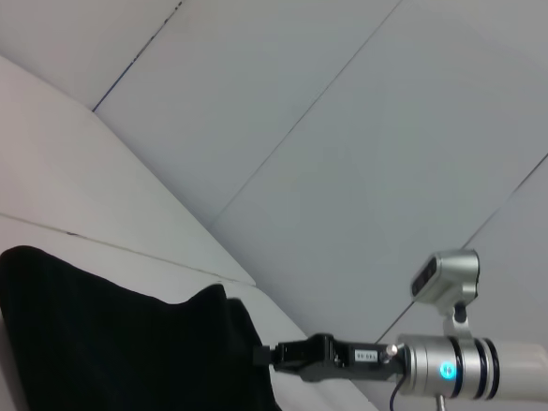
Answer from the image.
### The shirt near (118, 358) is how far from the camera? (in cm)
38.0

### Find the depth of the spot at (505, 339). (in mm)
888

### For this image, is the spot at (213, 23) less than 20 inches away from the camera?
no

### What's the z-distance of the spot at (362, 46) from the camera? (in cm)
106.8

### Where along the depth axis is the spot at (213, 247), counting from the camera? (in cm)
99.4

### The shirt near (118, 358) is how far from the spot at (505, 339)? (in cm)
69.3

